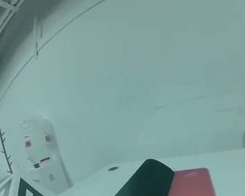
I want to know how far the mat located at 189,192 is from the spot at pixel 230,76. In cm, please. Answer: 74.3 cm
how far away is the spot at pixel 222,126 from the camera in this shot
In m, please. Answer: 0.639 m
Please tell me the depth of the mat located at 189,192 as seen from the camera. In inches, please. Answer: 10.3 in
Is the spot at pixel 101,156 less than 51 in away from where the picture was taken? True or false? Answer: true
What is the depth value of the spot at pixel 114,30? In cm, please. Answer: 108.6 cm
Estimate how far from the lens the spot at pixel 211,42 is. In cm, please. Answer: 74.7 cm
